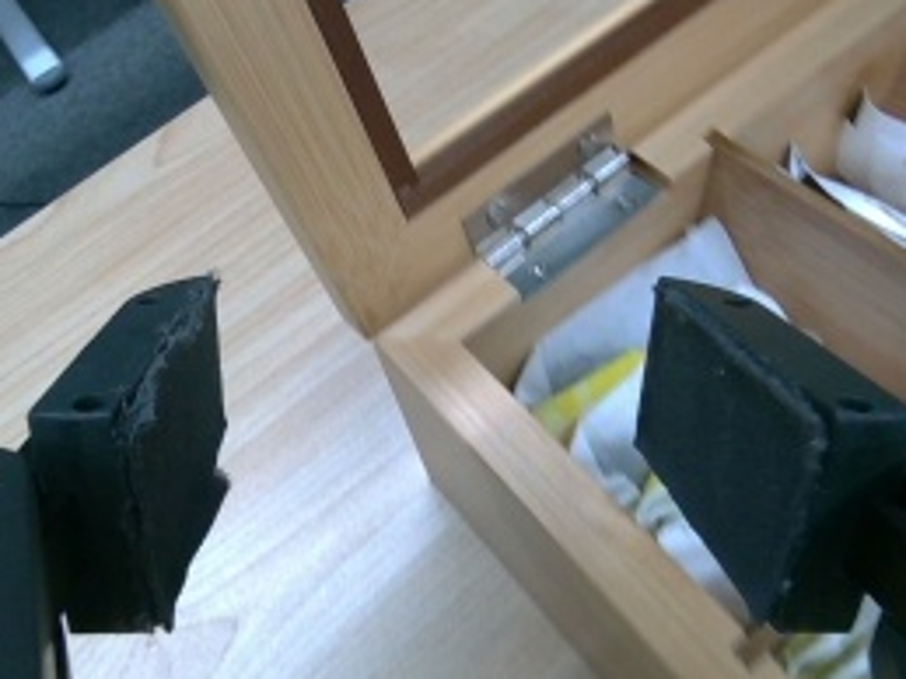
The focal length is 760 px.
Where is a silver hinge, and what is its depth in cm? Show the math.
Pixel: (536, 225)
Opposite edges: (489, 264), (626, 161)
Size in pixels = sqrt((626 - 489)^2 + (264 - 161)^2) = 171 px
Real size: about 3.6 cm
Distance from the camera = focal length * real size / size in pixels = 760 * 3.6 / 171 = 16.0 cm
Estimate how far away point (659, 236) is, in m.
0.16
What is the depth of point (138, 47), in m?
1.45
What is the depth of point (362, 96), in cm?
12.6
